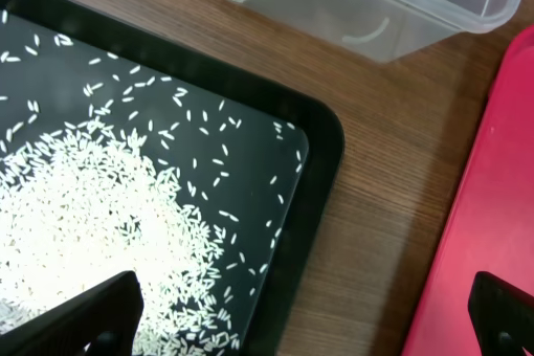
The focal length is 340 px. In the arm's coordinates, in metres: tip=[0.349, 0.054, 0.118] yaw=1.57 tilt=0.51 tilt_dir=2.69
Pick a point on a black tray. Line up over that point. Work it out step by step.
Black tray: pixel (88, 24)
Where the gripper would land: (259, 221)
Offset right in the image: about -0.091 m
Offset up in the image: about 0.108 m
Image right, in the arm's axes = (cos(yaw), sin(yaw)) = (cos(1.57), sin(1.57)) = (0.001, 1.000)
Image up, in the arm's axes = (-sin(yaw), cos(yaw)) = (-1.000, 0.001)
Move = offset right * image right + offset up * image up = -0.091 * (0.001, 1.000) + 0.108 * (-1.000, 0.001) = (-0.108, -0.091) m
Target = tip + move = (0.349, 0.054) + (-0.108, -0.091) = (0.241, -0.037) m
Distance to move = sqrt((-0.108)^2 + (-0.091)^2) = 0.141 m
Already lined up (within 0.02 m)? 0.141 >= 0.02, so no
